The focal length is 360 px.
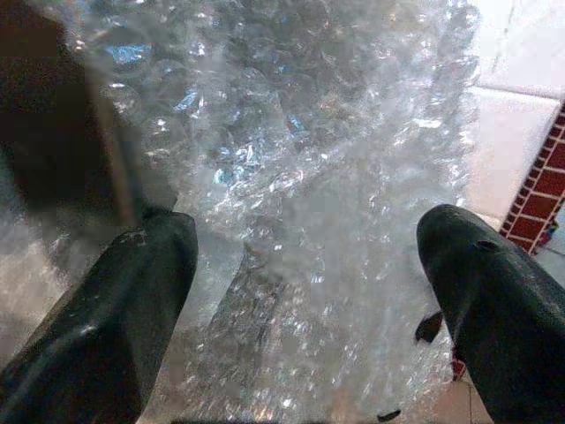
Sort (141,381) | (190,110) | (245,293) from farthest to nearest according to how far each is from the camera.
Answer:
(245,293), (190,110), (141,381)

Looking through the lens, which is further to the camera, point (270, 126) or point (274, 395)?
point (274, 395)

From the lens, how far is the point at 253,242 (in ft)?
0.399

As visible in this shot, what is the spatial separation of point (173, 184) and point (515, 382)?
0.323ft

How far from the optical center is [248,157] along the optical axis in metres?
0.106

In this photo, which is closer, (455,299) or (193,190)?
(455,299)

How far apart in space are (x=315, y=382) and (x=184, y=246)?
4.37 inches

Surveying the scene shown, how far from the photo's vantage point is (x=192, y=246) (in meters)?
0.094

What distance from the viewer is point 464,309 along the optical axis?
0.242ft

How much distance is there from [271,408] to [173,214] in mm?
120

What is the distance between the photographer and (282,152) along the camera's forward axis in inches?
4.18

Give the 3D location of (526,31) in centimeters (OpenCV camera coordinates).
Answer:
(37.1, -27.5, 54.2)

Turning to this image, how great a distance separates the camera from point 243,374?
159mm

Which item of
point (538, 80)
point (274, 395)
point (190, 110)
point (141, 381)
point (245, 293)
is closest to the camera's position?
point (141, 381)

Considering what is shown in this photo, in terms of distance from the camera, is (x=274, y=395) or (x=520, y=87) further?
(x=520, y=87)

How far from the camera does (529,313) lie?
2.38 inches

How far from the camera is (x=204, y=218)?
113mm

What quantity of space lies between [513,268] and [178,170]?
91 mm

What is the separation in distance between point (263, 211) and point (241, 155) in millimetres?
21

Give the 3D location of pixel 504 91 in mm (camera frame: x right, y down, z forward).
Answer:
(366, -199, 590)

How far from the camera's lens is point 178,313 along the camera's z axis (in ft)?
0.312

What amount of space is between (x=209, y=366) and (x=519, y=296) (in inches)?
4.90

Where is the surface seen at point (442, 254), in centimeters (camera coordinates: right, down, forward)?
(3.8, 1.1, 8.7)
